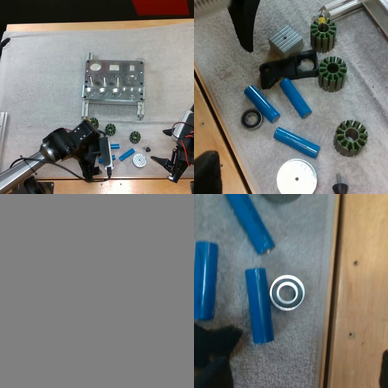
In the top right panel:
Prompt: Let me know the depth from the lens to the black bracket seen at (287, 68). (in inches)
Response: Roughly 16.3 inches from the viewpoint.

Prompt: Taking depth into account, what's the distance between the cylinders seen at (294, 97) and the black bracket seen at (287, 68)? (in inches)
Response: I'd say 1.9 inches.

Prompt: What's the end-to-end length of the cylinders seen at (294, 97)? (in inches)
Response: Probably 2.6 inches.

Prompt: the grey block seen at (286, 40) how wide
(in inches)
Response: 1.9 inches

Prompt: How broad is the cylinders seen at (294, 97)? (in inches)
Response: It measures about 0.7 inches.

